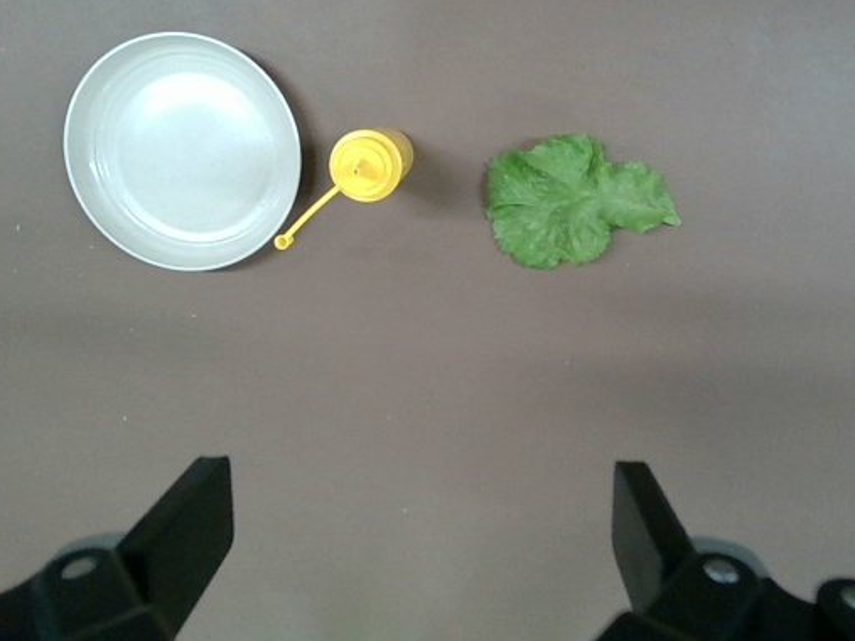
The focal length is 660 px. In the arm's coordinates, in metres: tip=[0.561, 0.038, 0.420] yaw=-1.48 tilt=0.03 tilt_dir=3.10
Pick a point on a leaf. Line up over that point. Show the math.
Leaf: pixel (559, 198)
Where the gripper would land: (456, 237)
Gap right in the image ≈ 0.089 m
Gap up in the image ≈ 0.035 m
Image right, in the arm's axes = (cos(yaw), sin(yaw)) = (cos(-1.48), sin(-1.48)) = (0.091, -0.996)
Image up, in the arm's axes = (-sin(yaw), cos(yaw)) = (0.996, 0.091)
Move = gap right × image right + gap up × image up = 0.089 × (0.091, -0.996) + 0.035 × (0.996, 0.091) = (0.043, -0.085) m
Goal = tip + move = (0.561, 0.038) + (0.043, -0.085) = (0.604, -0.047) m
Length of the move = √(0.043² + (-0.085)²) = 0.095 m
Lined up already (within 0.02 m)? 0.095 ≥ 0.02, so no
